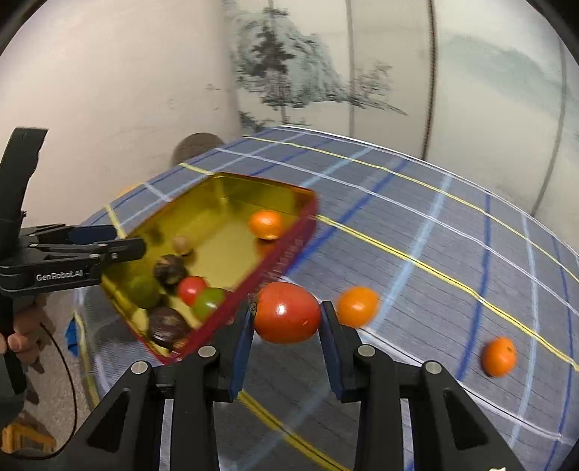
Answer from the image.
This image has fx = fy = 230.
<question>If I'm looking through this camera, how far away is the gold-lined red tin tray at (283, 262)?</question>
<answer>around 9 inches</answer>
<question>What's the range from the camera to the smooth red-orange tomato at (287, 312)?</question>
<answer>around 4 inches</answer>
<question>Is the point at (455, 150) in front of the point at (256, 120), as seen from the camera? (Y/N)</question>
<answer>Y</answer>
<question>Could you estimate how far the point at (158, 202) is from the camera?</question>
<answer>around 15 inches</answer>
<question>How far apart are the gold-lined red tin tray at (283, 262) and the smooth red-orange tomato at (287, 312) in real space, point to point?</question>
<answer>around 5 inches</answer>
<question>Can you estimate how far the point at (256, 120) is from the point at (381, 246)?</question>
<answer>around 63 inches</answer>
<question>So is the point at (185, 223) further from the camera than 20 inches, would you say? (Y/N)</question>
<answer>N</answer>
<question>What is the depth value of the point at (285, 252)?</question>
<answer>around 9 inches</answer>
